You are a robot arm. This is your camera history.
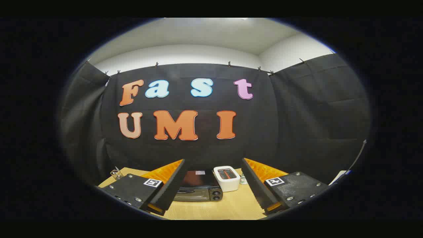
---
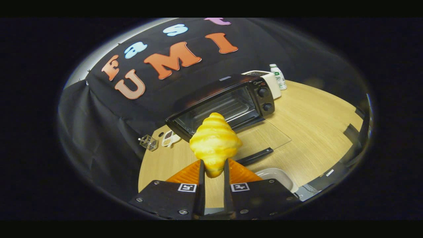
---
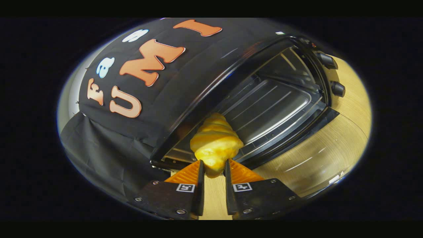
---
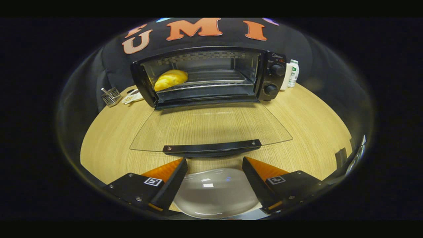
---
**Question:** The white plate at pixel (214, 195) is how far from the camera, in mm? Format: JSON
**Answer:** {"value_mm": 131}

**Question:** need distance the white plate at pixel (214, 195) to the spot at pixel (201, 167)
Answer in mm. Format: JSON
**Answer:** {"value_mm": 70}

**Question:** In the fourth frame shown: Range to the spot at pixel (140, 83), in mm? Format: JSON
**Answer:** {"value_mm": 210}

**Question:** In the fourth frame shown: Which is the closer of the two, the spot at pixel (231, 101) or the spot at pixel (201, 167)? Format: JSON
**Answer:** {"value": "spot at pixel (201, 167)"}

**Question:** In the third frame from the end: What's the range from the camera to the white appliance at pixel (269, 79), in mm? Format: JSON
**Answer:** {"value_mm": 397}

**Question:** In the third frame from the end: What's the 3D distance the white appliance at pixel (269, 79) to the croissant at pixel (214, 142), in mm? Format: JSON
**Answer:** {"value_mm": 435}

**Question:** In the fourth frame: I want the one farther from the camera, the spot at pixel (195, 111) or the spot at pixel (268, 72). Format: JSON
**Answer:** {"value": "spot at pixel (195, 111)"}

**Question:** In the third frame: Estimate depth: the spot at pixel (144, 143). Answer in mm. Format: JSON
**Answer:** {"value_mm": 982}

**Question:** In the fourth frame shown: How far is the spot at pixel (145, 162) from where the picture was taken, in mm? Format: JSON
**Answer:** {"value_mm": 195}

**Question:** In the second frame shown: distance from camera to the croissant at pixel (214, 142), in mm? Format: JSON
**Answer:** {"value_mm": 139}

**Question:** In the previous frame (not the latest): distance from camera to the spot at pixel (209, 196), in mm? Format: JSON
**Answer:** {"value_mm": 269}

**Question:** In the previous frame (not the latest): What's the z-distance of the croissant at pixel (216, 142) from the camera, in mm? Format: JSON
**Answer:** {"value_mm": 139}

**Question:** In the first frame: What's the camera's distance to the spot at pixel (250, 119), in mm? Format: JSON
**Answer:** {"value_mm": 1043}

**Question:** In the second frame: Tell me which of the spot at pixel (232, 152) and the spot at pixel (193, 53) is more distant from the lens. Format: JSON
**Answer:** {"value": "spot at pixel (193, 53)"}

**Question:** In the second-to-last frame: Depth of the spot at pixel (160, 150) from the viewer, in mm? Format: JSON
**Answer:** {"value_mm": 153}

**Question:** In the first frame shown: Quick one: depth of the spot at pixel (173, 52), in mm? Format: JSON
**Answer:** {"value_mm": 1432}

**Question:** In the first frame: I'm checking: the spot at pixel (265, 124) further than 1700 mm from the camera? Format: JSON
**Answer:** {"value": false}

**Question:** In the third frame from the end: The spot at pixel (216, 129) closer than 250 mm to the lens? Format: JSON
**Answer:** {"value": true}

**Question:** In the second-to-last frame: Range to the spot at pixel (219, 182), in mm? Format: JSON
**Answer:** {"value_mm": 278}

